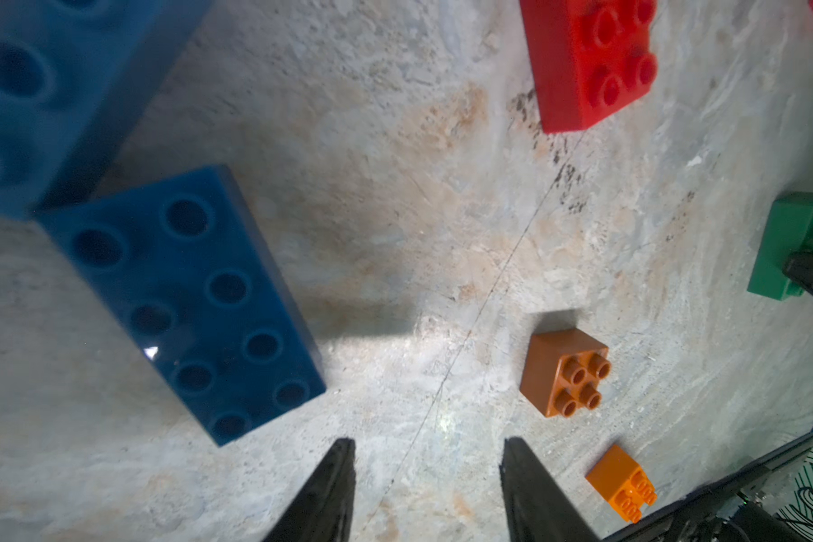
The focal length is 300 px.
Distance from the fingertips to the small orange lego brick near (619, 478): 18.4 cm.
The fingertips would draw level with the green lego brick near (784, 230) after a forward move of 13.2 cm.
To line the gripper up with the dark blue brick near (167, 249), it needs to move 5.6 cm left.
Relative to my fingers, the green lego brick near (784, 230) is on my right.
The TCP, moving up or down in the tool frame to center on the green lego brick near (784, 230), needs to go 2.3 cm up.
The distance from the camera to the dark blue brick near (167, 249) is 6.5 cm.
